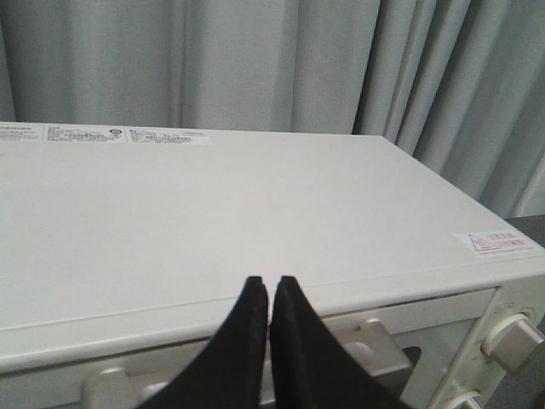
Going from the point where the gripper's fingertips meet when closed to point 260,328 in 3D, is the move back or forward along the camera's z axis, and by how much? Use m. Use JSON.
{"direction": "back", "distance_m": 0.032}

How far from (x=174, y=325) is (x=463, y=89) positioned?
0.529 m

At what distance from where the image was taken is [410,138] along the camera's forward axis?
0.574 m

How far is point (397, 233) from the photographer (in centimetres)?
25.2

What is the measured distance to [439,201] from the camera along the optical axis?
0.306 m

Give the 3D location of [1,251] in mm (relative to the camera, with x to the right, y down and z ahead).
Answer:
(-113, 27, 176)

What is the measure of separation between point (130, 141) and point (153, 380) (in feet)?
0.598

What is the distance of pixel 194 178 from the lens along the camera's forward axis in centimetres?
26.5

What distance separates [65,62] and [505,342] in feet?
1.344

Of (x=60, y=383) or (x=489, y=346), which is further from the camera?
(x=489, y=346)

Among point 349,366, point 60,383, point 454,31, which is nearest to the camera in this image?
point 349,366

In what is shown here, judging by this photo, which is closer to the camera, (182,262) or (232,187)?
(182,262)

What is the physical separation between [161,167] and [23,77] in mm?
207

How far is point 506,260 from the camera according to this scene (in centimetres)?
24.8

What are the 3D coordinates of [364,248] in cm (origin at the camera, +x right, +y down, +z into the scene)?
(5.0, 3.3, 23.1)

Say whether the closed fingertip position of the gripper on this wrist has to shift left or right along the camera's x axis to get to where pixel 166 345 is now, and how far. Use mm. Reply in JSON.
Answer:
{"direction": "left", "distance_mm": 40}

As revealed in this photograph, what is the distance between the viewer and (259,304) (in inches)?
3.68

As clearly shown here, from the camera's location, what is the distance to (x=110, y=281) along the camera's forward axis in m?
0.173

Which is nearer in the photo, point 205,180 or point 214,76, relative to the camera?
point 205,180

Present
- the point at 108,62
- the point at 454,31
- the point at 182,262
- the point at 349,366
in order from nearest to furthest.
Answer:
the point at 349,366, the point at 182,262, the point at 108,62, the point at 454,31

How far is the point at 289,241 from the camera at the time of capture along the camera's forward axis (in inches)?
8.78

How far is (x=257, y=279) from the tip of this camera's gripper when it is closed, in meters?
0.012

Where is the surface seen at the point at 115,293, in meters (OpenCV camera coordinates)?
(-0.063, 0.042, 0.168)

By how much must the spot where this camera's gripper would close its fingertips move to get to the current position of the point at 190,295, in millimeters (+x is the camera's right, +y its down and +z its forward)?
(-34, 12, 58)

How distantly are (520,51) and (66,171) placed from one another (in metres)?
0.604

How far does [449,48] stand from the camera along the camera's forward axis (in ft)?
1.721

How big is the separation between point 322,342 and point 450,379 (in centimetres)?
23.3
